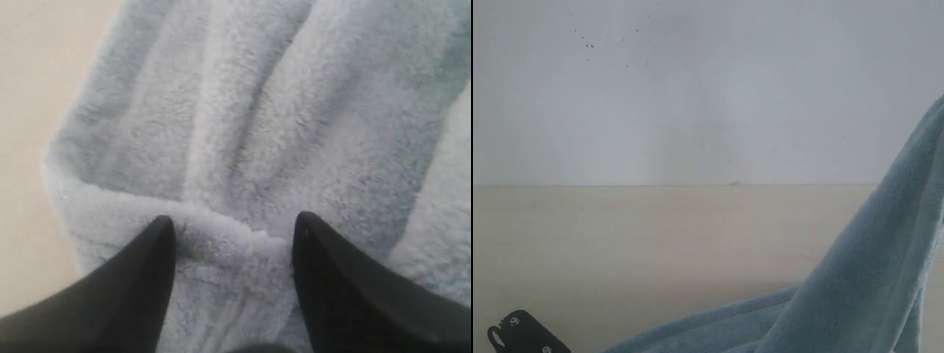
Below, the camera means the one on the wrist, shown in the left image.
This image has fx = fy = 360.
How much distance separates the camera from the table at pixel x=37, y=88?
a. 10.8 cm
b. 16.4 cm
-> b
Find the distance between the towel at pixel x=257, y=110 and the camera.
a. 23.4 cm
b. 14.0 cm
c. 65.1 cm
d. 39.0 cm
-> b
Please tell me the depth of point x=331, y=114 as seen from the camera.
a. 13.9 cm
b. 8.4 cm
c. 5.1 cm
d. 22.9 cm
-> a
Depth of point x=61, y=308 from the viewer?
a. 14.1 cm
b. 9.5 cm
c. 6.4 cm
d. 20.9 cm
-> c
